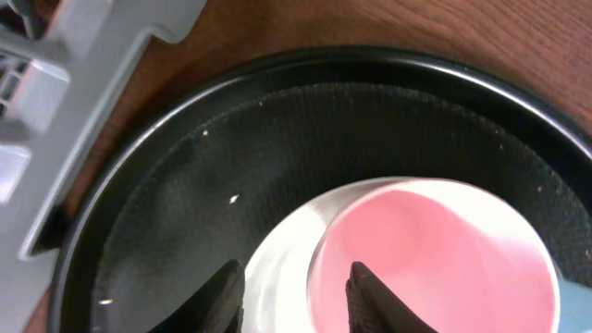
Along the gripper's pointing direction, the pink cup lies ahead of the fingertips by 6.8 cm.
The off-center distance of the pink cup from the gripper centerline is 9.2 cm right.
